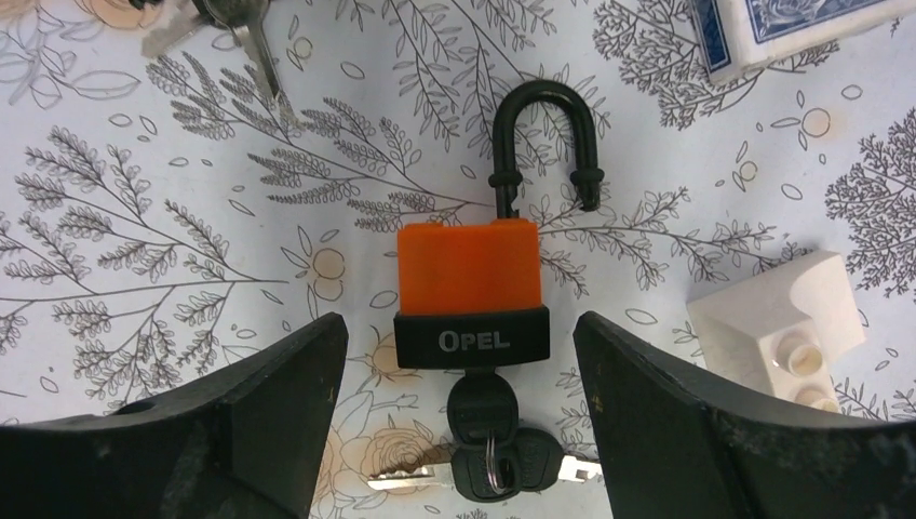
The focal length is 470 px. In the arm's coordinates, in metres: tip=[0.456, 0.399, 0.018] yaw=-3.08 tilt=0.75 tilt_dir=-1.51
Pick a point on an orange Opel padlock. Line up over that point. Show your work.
Orange Opel padlock: pixel (472, 321)
Going straight down, the gripper lands at: (460, 322)
Offset right in the picture ≈ 0.003 m
Offset up in the picture ≈ 0.004 m
Picture right, in the arm's axes = (cos(yaw), sin(yaw)) = (cos(-3.08), sin(-3.08)) = (-0.998, -0.062)
Picture up, in the arm's axes = (-sin(yaw), cos(yaw)) = (0.062, -0.998)
Move = offset right · picture right + offset up · picture up = 0.003 · (-0.998, -0.062) + 0.004 · (0.062, -0.998) = (-0.003, -0.004) m
Goal = tip + move = (0.456, 0.399) + (-0.003, -0.004) = (0.453, 0.395) m
Length of the move = √((-0.003)² + (-0.004)²) = 0.005 m
Lined up before moving (within 0.02 m)? 0.005 < 0.02, so yes
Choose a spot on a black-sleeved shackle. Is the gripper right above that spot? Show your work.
Black-sleeved shackle: pixel (542, 91)
Going straight down, the gripper lands at: (460, 322)
Offset right in the picture ≈ 0.025 m
Offset up in the picture ≈ 0.072 m
Picture right, in the arm's axes = (cos(yaw), sin(yaw)) = (cos(-3.08), sin(-3.08)) = (-0.998, -0.062)
Picture up, in the arm's axes = (-sin(yaw), cos(yaw)) = (0.062, -0.998)
Move = offset right · picture right + offset up · picture up = 0.025 · (-0.998, -0.062) + 0.072 · (0.062, -0.998) = (-0.020, -0.073) m
Goal = tip + move = (0.456, 0.399) + (-0.020, -0.073) = (0.436, 0.326) m
Length of the move = √((-0.020)² + (-0.073)²) = 0.076 m
Lined up (within 0.02 m)? 0.076 ≥ 0.02, so no
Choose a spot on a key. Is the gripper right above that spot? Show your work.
Key: pixel (482, 408)
Going straight down, the gripper lands at: (460, 322)
Offset right in the picture ≈ 0.006 m
Offset up in the picture ≈ -0.026 m
Picture right, in the arm's axes = (cos(yaw), sin(yaw)) = (cos(-3.08), sin(-3.08)) = (-0.998, -0.062)
Picture up, in the arm's axes = (-sin(yaw), cos(yaw)) = (0.062, -0.998)
Move = offset right · picture right + offset up · picture up = 0.006 · (-0.998, -0.062) + (-0.026) · (0.062, -0.998) = (-0.008, 0.026) m
Goal = tip + move = (0.456, 0.399) + (-0.008, 0.026) = (0.448, 0.425) m
Length of the move = √((-0.008)² + 0.026²) = 0.027 m
Lined up (within 0.02 m)? 0.027 ≥ 0.02, so no
